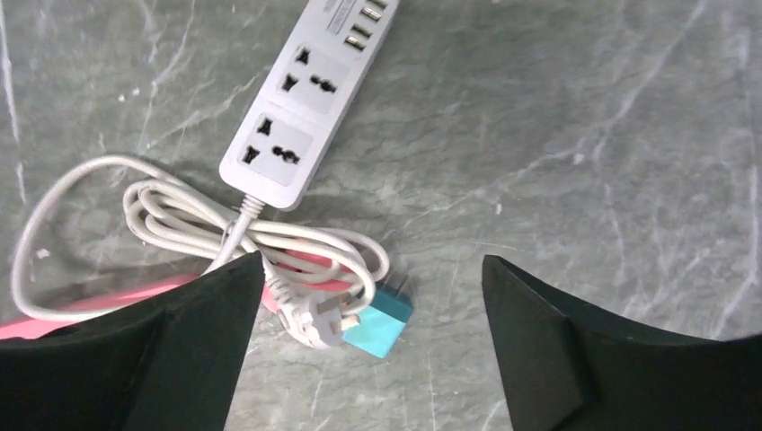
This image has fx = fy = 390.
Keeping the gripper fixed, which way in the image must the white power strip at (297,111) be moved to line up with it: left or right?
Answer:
right
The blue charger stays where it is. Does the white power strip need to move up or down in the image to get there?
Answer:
down
